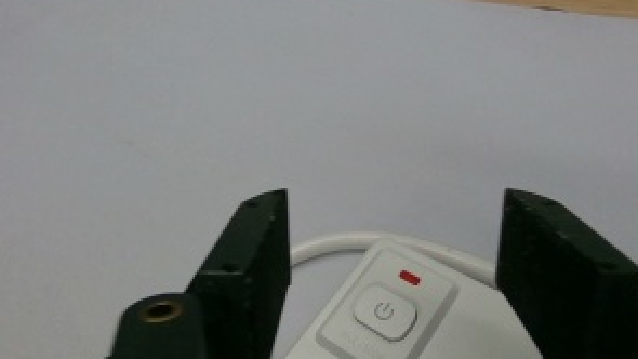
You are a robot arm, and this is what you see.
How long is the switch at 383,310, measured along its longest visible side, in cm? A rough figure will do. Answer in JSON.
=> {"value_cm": 2}
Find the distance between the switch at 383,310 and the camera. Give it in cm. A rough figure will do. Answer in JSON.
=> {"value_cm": 14}
